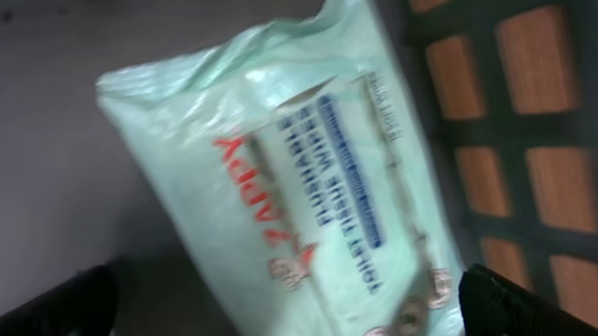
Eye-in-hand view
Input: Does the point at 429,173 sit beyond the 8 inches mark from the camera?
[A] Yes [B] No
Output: [B]
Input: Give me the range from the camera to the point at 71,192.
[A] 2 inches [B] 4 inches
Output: [B]
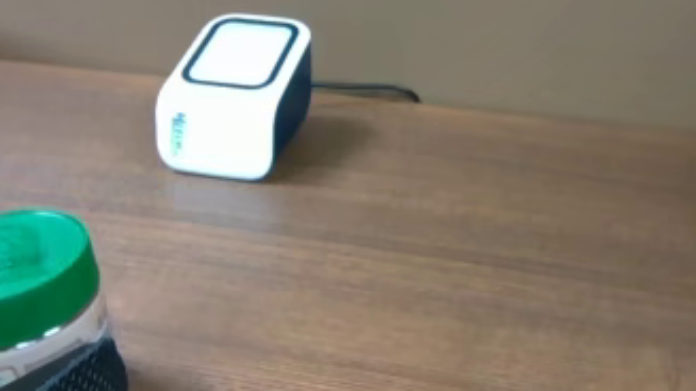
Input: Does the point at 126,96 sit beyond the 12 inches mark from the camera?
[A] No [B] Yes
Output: [B]
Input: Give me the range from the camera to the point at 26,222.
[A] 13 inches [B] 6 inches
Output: [A]
